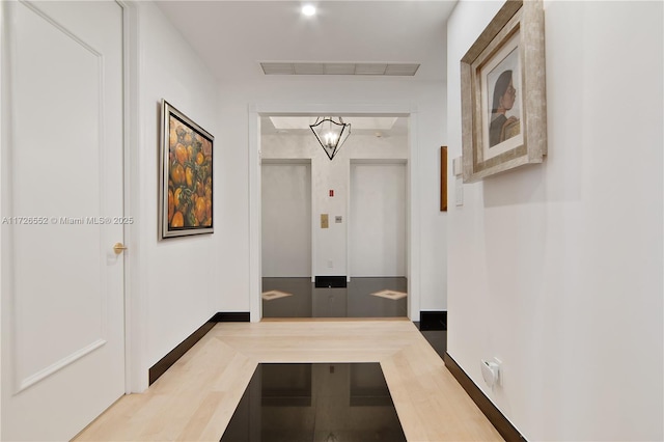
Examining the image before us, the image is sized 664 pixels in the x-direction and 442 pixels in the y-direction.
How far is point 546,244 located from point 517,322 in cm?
43

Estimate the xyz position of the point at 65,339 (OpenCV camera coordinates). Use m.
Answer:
(-1.28, 0.57, 1.66)

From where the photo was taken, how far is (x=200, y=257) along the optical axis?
326 centimetres

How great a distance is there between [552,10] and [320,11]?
1.66m

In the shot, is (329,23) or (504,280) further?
(329,23)

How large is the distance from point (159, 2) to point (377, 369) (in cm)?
301

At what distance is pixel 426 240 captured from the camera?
12.2 ft

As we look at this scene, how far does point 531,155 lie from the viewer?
136 cm

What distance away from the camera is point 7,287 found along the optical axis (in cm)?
137

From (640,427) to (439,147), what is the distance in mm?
3122

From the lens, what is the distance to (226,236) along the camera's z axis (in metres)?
3.74

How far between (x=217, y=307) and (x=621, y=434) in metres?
3.42

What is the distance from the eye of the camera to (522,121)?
4.77 ft

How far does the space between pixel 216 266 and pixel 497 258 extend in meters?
2.84

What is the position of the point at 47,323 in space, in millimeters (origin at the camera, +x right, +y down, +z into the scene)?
(-1284, 461, 1556)

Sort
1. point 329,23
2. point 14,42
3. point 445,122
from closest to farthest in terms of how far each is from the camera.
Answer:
point 14,42 < point 329,23 < point 445,122

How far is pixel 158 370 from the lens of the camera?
2.38 meters

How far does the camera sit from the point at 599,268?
1.09 meters

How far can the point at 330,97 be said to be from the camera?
3699mm

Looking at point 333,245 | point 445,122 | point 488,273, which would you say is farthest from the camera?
point 333,245

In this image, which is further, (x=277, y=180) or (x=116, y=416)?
(x=277, y=180)

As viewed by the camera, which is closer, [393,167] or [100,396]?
[100,396]

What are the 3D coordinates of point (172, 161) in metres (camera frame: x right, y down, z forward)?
(-1.20, -0.45, 2.60)
